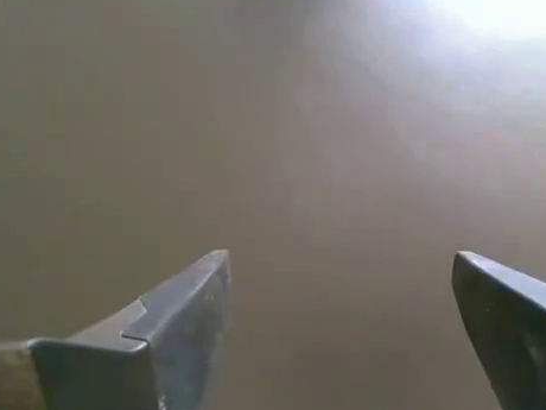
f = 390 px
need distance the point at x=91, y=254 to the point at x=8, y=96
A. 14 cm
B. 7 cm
A.
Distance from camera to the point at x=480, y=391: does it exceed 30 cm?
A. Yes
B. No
B.
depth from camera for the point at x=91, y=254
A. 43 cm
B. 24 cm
B.
